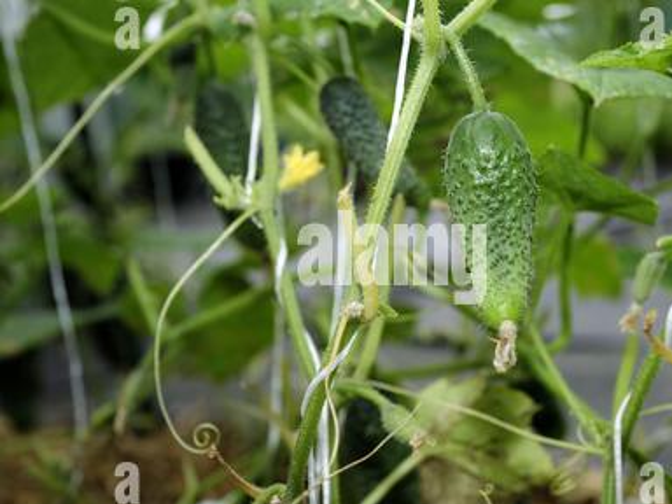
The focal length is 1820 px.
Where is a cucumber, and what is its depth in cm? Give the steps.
Position in the image: (496, 205)
Endpoints: (482, 112), (515, 335)
Apparent size = sqrt((515 - 482)^2 + (335 - 112)^2) = 225 px
Actual size: about 9.2 cm
Distance from the camera = focal length * actual size / apparent size = 1820 * 9.2 / 225 = 74.4 cm
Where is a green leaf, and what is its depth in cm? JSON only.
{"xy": [571, 67], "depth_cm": 90.0}
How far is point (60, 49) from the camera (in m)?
1.190
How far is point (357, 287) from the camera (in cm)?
75.9
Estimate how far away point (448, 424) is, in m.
0.938
